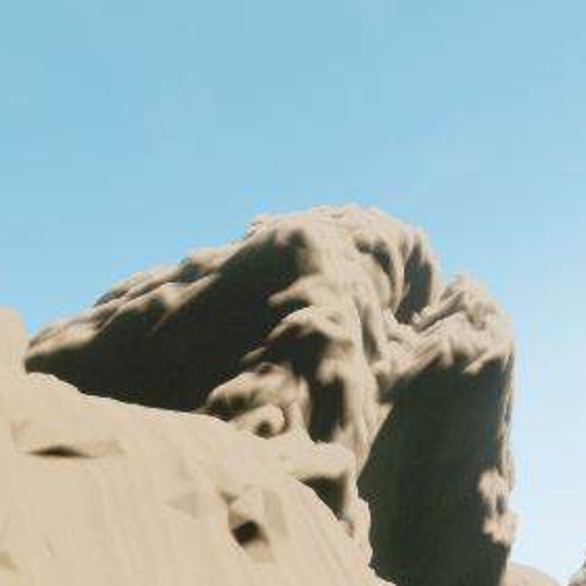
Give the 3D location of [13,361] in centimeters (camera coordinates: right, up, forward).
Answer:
(-1234, -320, 3087)

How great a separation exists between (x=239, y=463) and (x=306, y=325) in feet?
50.8

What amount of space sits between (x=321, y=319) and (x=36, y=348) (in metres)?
13.7

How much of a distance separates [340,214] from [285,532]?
98.3 ft

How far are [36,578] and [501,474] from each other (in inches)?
1621

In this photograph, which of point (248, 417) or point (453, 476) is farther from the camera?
point (453, 476)

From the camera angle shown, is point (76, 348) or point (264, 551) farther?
point (76, 348)

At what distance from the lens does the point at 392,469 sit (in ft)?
122

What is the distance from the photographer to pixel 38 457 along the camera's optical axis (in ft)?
42.1

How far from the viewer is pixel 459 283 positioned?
154ft

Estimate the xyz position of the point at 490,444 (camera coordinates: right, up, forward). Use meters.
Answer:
(13.45, -10.44, 43.85)

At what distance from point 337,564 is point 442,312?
3044 centimetres

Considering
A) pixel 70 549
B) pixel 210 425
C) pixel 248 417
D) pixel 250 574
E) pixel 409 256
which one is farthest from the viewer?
pixel 409 256

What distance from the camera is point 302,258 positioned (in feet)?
115

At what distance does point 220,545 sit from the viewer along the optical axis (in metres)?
13.7

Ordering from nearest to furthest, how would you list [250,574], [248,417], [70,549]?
[70,549] → [250,574] → [248,417]

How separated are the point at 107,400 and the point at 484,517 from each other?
32959mm

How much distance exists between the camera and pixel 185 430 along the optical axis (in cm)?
1635

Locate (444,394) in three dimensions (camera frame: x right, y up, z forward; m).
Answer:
(8.98, -6.12, 38.40)

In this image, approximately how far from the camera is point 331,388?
31.2 meters

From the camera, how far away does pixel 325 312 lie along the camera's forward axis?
3274 cm

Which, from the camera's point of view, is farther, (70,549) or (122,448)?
(122,448)

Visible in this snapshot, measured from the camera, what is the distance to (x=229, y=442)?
55.3ft
